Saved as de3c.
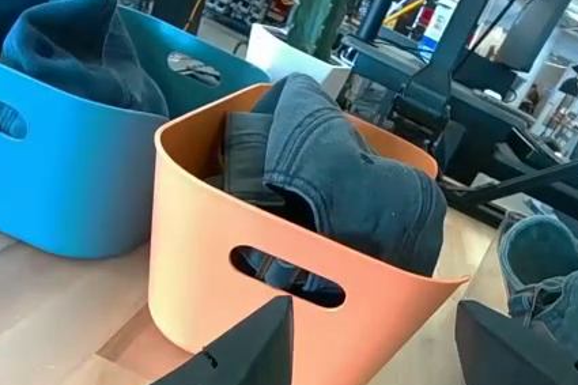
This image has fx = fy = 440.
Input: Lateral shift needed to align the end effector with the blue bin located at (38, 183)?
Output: In the left-right direction, the blue bin located at (38, 183) is displaced from the claw by 18.1 cm to the left.
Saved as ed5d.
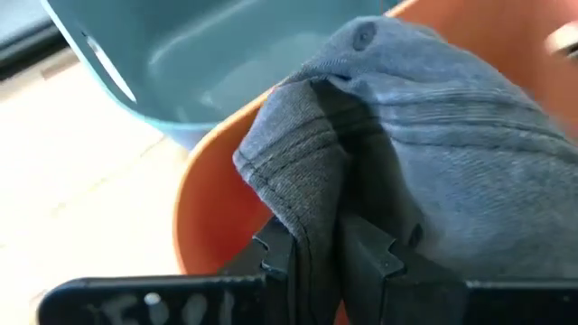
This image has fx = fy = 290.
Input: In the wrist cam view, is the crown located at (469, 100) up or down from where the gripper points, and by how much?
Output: The TCP, moving up or down in the tool frame to center on the crown located at (469, 100), needs to go 4.4 cm up.
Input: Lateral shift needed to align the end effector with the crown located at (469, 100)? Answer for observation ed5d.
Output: Compared with the fingertips, the crown located at (469, 100) sits off to the side by 4.3 cm to the right.
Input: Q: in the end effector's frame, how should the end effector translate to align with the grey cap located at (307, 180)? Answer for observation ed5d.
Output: Before approaching the grey cap located at (307, 180), the arm must first move 0.5 cm to the left and 2.1 cm up.
